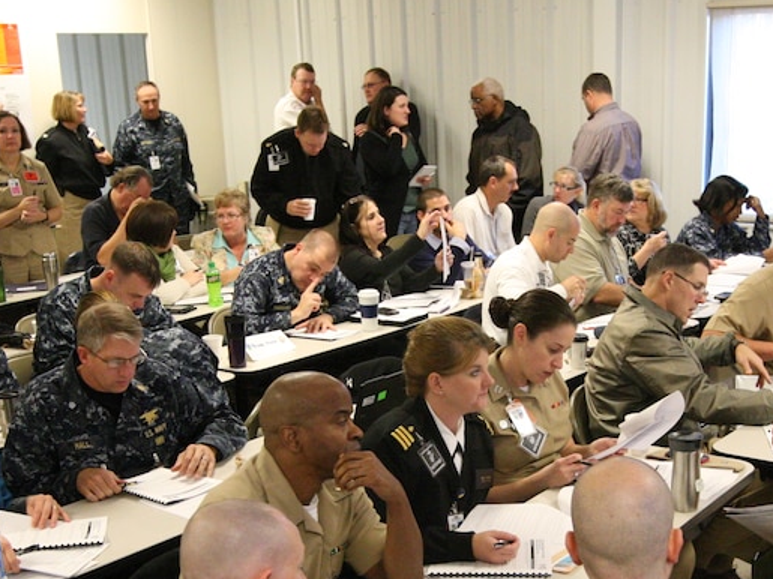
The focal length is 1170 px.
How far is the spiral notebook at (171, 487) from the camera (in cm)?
373.8
